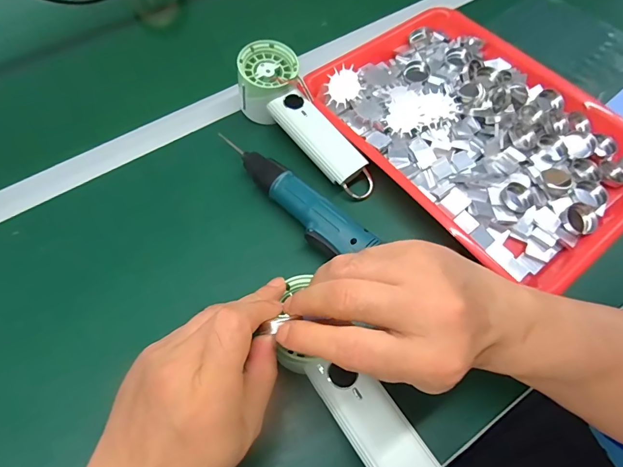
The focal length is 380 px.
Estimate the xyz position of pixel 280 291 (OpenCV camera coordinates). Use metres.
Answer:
(-0.022, 0.041, 0.272)

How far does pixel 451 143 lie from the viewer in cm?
41.6

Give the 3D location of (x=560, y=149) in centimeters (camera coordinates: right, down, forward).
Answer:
(26.2, -8.9, 41.9)

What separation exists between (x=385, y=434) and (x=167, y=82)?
1415 mm

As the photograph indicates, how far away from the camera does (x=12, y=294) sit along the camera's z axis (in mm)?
335

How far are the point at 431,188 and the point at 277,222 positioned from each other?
160 millimetres

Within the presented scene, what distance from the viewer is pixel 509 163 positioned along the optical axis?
41.0 centimetres

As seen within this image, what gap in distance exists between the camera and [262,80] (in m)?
0.404

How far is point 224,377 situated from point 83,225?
0.267m

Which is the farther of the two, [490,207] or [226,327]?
[490,207]

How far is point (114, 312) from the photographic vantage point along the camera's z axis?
0.329 metres

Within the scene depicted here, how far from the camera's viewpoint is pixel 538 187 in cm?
39.3

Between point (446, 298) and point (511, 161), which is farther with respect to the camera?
point (511, 161)

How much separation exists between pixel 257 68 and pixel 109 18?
1.029m

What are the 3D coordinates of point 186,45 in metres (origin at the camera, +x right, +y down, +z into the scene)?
(-0.467, -0.701, 1.423)

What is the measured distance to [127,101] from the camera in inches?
47.67

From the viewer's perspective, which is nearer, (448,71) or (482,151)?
(482,151)

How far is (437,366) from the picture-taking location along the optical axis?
190 millimetres

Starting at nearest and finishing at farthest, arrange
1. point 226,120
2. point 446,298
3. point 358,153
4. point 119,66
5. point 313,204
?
1. point 446,298
2. point 313,204
3. point 358,153
4. point 226,120
5. point 119,66

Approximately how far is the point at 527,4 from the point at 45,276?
71.7cm

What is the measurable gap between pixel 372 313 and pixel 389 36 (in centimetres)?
42.4

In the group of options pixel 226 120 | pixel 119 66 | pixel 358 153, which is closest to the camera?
pixel 358 153

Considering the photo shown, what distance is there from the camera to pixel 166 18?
1.308 meters
